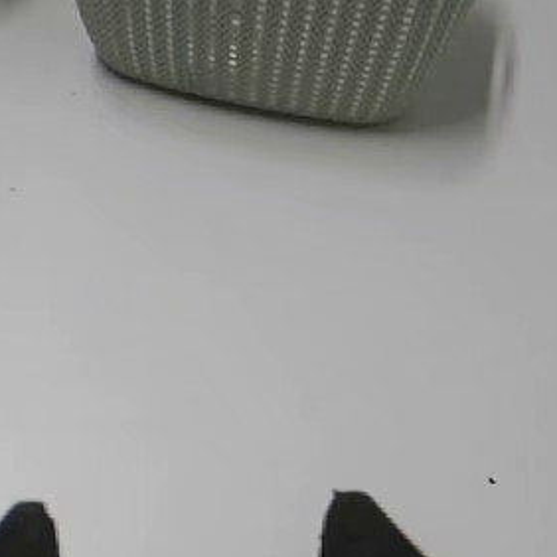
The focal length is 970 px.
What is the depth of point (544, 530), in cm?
36.6
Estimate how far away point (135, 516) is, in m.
0.361
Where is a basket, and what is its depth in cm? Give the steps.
Pixel: (303, 24)
Edges: (87, 29), (453, 29)
Size in the image = 453 - 87 = 366 px
Real size ≈ 17.6 cm
Depth = focal length · real size / size in the image = 970 · 17.6 / 366 = 46.6 cm
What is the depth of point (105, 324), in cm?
41.1
